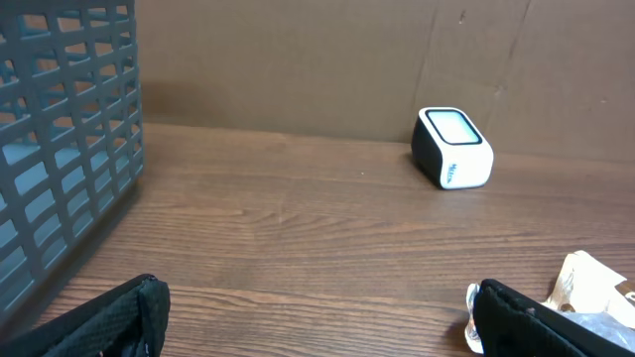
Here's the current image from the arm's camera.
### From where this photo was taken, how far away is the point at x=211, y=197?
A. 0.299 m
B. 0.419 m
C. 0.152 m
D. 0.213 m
B

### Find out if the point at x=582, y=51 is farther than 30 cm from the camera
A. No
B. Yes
B

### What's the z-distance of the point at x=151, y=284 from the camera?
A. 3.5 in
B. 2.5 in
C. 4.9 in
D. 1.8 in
A

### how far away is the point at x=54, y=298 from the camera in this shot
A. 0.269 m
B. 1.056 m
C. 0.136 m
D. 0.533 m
A

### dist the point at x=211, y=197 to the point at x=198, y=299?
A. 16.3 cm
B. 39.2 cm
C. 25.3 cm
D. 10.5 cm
A

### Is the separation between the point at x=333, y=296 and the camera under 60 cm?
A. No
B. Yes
B

